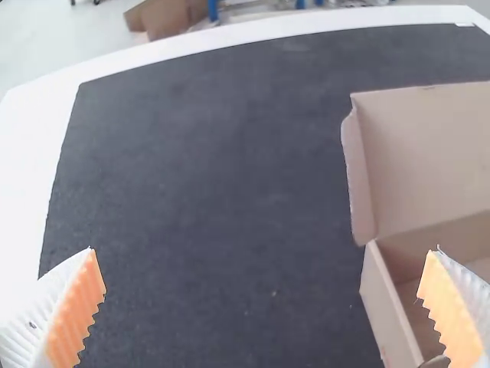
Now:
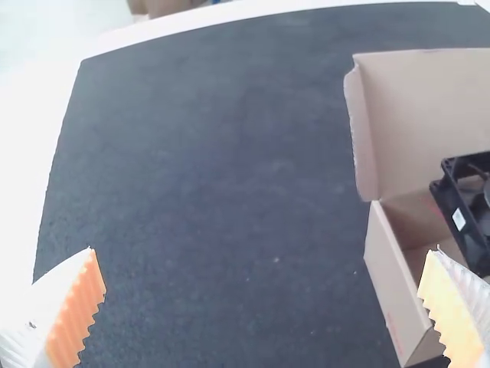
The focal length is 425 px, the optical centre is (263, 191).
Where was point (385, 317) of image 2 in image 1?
[380, 350]
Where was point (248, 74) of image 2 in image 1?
[246, 103]
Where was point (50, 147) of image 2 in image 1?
[50, 174]
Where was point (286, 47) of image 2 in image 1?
[285, 74]
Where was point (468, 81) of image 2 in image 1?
[465, 117]
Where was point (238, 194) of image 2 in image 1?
[236, 227]
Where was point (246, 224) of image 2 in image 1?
[244, 258]
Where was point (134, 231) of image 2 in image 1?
[133, 262]
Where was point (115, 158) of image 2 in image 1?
[115, 188]
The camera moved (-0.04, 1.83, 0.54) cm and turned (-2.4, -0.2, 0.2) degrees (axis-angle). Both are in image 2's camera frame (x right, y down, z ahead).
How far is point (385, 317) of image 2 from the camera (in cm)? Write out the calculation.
Match in image 1: (380, 350)
Lens distortion: too large to triangulate
Depth by eye ~ 35.6 cm
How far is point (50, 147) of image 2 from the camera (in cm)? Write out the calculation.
Match in image 1: (50, 174)
Lens distortion: too large to triangulate
Depth by eye ~ 59.6 cm
